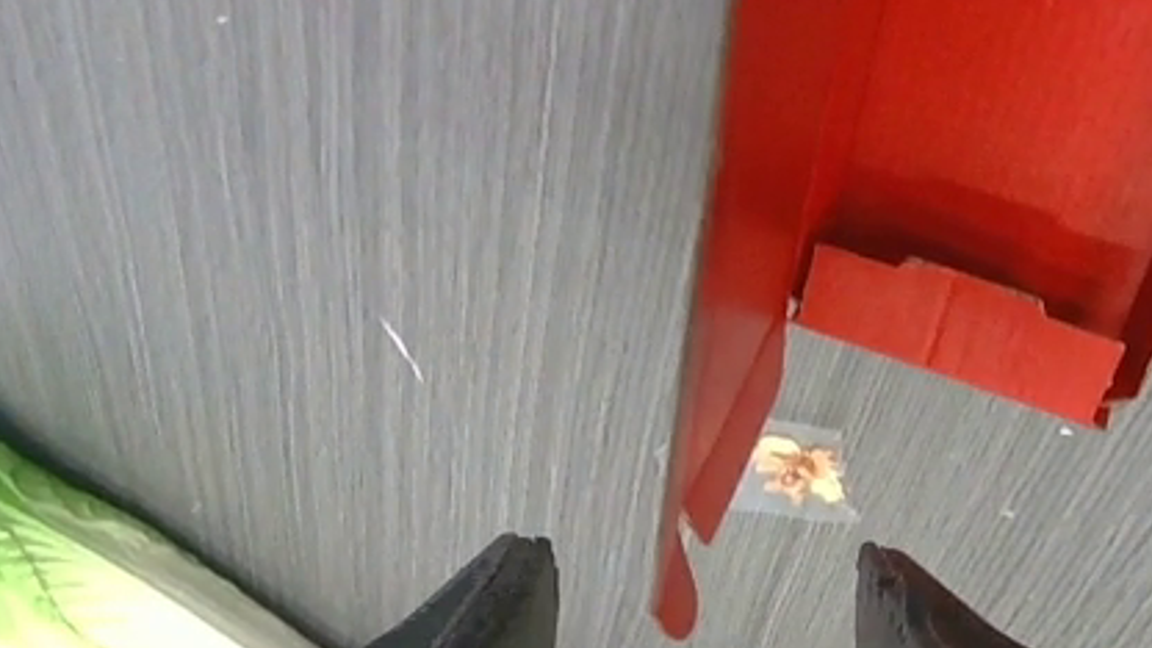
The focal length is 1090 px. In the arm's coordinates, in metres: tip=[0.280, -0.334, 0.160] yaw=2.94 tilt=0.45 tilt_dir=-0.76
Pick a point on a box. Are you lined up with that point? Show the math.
Box: at (1028, 81)
Spot straight below the gripper: (937, 162)
Offset right in the image: about 0.018 m
Offset up in the image: about 0.022 m
Image right, in the arm's axes = (cos(yaw), sin(yaw)) = (cos(2.94), sin(2.94)) = (-0.980, 0.200)
Image up, in the arm's axes = (-sin(yaw), cos(yaw)) = (-0.200, -0.980)
Move = offset right * image right + offset up * image up = 0.018 * (-0.980, 0.200) + 0.022 * (-0.200, -0.980) = (-0.022, -0.018) m
New position = tip + move = (0.280, -0.334) + (-0.022, -0.018) = (0.258, -0.352) m
Distance to move = sqrt((-0.022)^2 + (-0.018)^2) = 0.028 m
Lined up (within 0.02 m)? 0.028 >= 0.02, so no
